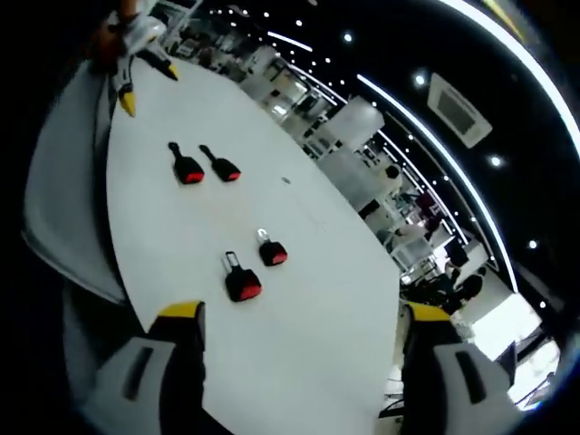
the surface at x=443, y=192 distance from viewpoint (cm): 485.2
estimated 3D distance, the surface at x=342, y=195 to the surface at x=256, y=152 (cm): 73.7
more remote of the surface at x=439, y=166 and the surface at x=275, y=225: surface at x=439, y=166
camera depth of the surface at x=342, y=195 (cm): 127.4
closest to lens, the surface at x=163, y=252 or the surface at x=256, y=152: surface at x=163, y=252
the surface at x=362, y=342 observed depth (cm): 40.1
